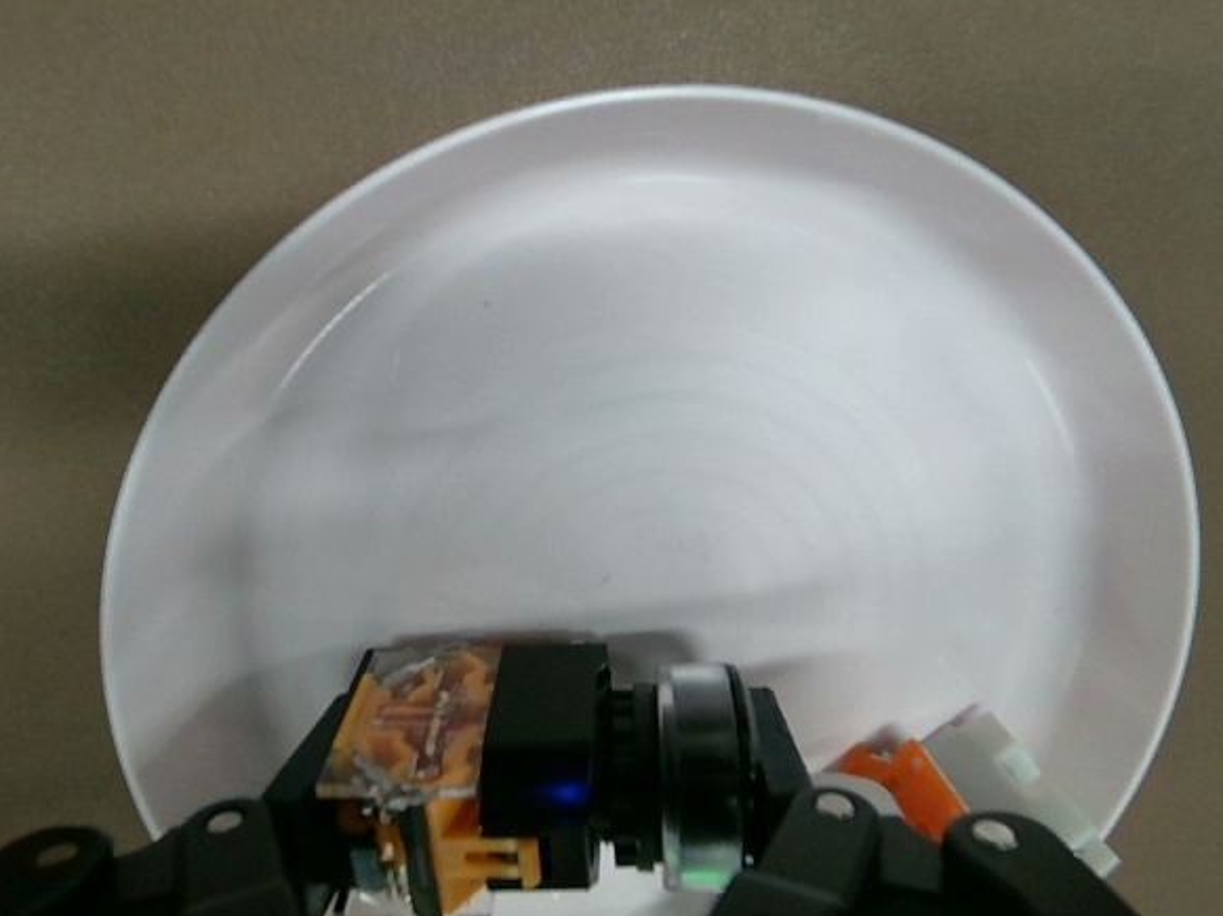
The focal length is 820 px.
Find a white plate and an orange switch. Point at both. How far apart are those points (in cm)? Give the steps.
White plate: at (643, 443), depth ≈ 14.3 cm
Orange switch: at (424, 727), depth ≈ 12.5 cm
Offset across the image ≈ 5.5 cm
Depth offset = 14.3 - 12.5 = 1.8 cm
Total distance = sqrt(offset across the image^2 + depth offset^2) = sqrt(5.5^2 + 1.8^2) = 5.8 cm
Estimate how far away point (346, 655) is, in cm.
14.7
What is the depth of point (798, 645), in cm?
15.7
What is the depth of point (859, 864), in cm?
9.8
